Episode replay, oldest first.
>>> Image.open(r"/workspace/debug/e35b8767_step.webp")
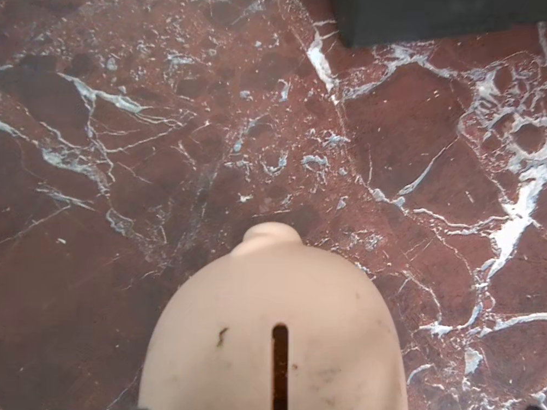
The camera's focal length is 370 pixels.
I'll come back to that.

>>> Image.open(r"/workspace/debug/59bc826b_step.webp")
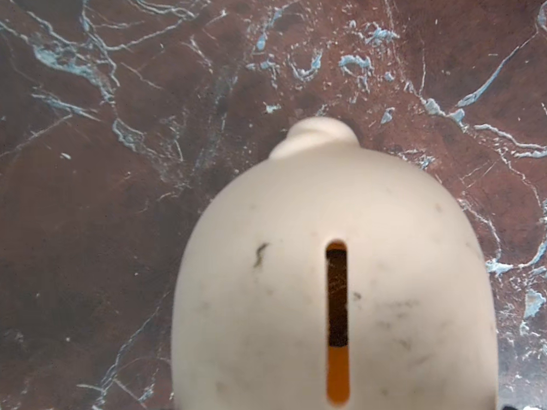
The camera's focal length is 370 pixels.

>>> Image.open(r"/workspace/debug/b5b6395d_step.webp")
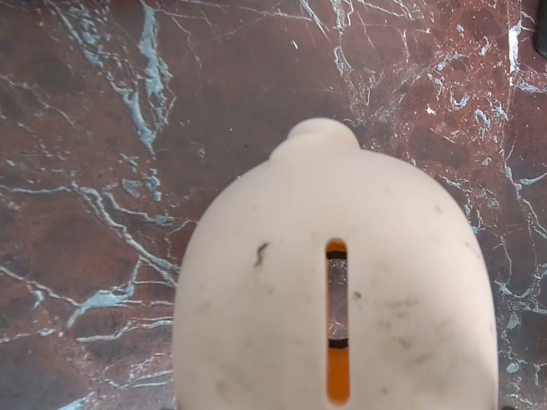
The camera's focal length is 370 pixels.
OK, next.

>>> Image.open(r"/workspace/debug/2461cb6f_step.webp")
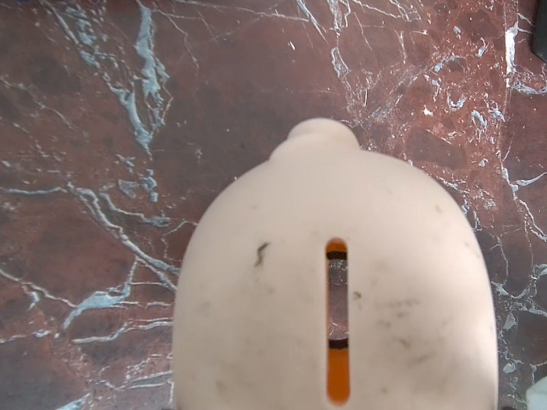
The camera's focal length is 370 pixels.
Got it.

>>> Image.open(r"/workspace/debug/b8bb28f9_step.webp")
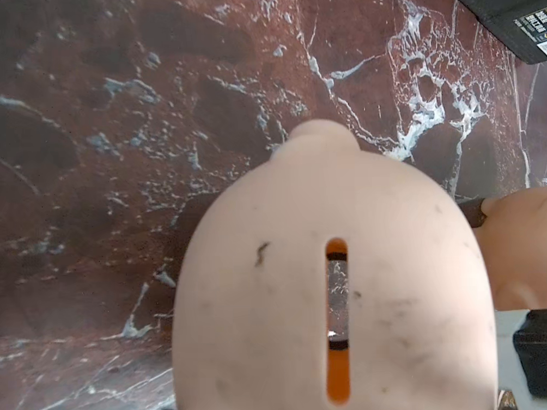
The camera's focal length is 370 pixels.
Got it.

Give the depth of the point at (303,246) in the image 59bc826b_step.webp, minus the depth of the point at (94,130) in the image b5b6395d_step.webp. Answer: -106 mm.
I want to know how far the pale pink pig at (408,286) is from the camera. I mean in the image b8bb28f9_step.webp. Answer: About 80 mm.
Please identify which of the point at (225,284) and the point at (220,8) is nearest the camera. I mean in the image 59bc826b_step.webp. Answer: The point at (225,284).
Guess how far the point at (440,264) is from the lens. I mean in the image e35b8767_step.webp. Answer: About 210 mm.
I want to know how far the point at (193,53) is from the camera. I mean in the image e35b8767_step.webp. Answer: About 260 mm.
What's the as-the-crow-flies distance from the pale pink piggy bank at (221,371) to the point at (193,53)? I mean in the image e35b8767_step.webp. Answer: About 208 mm.
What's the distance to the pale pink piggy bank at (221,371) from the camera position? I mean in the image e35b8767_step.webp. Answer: About 110 mm.
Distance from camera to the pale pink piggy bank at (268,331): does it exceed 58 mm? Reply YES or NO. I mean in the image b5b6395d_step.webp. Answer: YES.
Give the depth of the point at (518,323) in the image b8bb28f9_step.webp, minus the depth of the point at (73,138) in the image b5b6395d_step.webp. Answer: -26 mm.
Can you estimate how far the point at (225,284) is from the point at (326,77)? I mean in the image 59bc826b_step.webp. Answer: About 135 mm.
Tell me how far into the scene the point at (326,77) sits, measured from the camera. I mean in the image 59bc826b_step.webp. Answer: About 188 mm.
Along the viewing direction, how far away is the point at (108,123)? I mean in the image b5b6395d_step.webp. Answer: About 189 mm.
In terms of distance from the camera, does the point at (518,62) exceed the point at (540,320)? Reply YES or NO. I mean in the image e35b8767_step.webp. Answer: YES.
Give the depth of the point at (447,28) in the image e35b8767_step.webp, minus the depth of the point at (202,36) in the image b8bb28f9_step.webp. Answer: 63 mm.
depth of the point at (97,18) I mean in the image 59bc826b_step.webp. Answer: About 205 mm.
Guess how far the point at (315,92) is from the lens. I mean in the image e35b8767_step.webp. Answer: About 248 mm.
